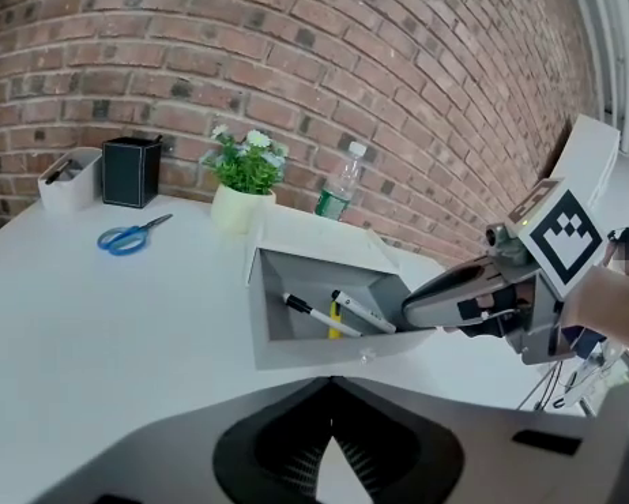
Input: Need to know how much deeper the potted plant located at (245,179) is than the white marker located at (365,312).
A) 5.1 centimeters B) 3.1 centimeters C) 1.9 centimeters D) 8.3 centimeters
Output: D
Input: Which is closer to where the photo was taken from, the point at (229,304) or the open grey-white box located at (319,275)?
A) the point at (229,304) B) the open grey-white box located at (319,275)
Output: A
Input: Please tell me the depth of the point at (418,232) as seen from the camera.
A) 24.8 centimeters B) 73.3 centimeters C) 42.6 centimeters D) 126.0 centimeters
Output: B
